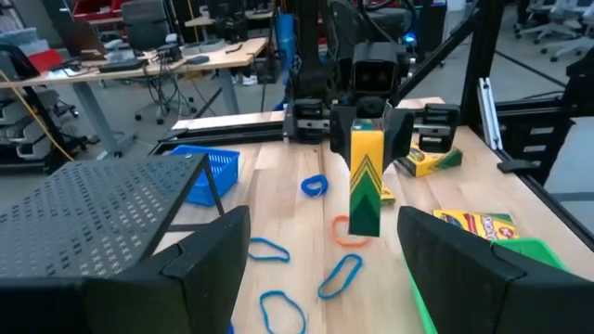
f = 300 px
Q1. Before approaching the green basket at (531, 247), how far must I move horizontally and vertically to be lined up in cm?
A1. 24.5 centimeters right, 13.7 centimeters down

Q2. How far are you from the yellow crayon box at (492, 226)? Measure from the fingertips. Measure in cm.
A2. 37.3 centimeters

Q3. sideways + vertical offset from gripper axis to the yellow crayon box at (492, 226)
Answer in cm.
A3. 24.0 centimeters right, 14.7 centimeters down

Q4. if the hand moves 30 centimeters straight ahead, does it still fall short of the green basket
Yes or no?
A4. no

